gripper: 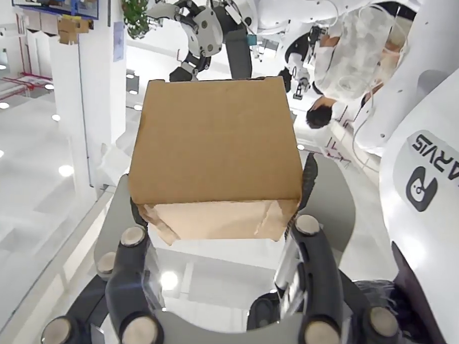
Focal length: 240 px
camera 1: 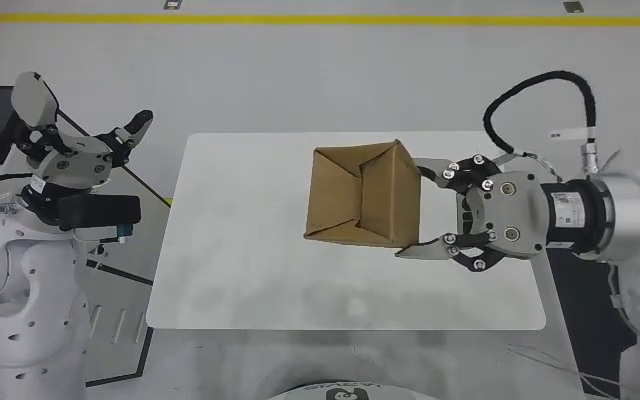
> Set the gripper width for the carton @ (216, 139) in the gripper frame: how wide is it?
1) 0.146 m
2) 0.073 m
2
